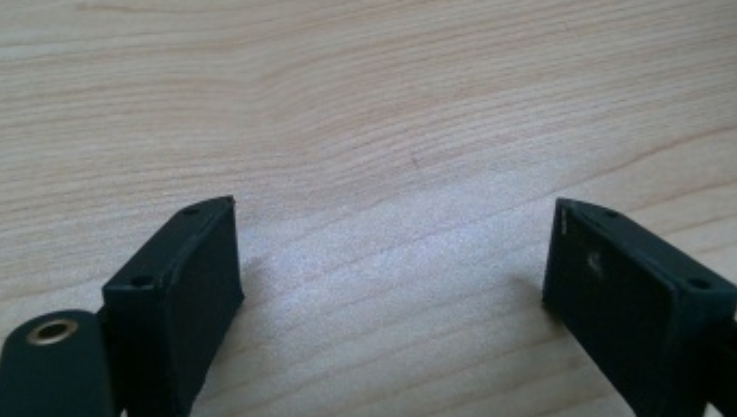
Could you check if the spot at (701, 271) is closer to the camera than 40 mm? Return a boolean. False
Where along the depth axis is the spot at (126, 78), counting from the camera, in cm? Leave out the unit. 13.4
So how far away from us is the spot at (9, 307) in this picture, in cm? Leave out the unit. 10.0
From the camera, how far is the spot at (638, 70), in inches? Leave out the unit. 5.6
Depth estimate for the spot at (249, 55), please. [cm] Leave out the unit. 14.0
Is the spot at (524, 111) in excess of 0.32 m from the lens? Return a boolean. False
